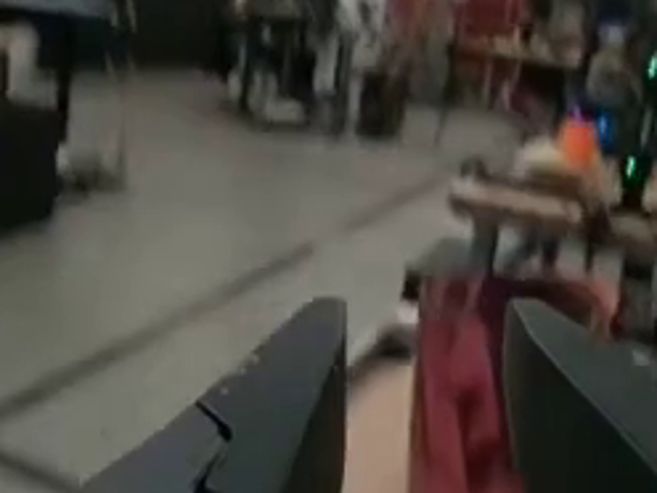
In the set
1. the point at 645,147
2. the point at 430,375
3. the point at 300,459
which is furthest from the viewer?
the point at 645,147

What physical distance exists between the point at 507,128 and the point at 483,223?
4124 mm

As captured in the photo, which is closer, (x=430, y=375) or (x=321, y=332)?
(x=321, y=332)

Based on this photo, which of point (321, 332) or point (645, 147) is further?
point (645, 147)

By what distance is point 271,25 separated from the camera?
6.034m

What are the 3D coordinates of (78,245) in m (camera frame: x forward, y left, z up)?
(3.973, 1.140, 0.012)

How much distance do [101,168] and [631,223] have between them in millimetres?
3697

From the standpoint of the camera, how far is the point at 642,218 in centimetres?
199.2

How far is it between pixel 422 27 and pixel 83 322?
366.9 cm

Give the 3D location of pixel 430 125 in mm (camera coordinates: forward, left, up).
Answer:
(6324, -761, 901)

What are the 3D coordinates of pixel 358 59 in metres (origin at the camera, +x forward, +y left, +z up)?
(6.131, -0.223, 1.353)

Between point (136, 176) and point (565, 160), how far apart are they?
10.764 ft

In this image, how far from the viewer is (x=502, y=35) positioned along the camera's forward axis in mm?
5836

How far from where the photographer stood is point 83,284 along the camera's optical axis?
3538mm

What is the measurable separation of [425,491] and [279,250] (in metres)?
3.746

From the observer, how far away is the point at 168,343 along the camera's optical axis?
3.126m

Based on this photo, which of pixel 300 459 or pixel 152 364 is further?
pixel 152 364

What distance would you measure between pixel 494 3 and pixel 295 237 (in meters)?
2.514

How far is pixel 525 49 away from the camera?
5799mm

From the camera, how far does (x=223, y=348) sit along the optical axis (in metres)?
3.124

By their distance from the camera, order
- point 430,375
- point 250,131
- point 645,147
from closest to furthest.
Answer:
1. point 430,375
2. point 645,147
3. point 250,131

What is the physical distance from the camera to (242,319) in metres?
3.390

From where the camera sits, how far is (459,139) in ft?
20.648
